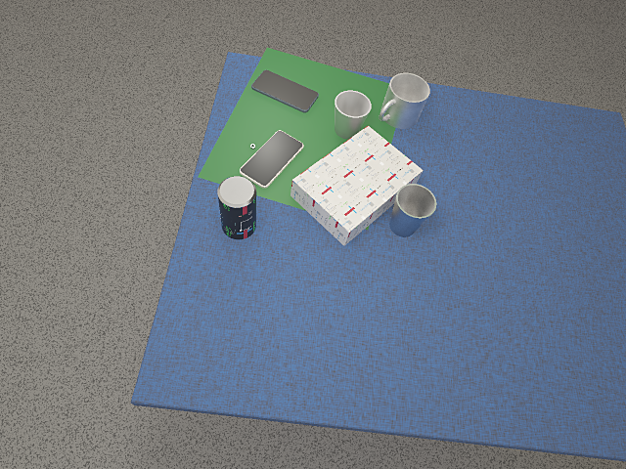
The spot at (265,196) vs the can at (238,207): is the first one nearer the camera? No.
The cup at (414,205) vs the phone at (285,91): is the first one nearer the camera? Yes.
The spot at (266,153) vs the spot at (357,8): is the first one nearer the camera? Yes.
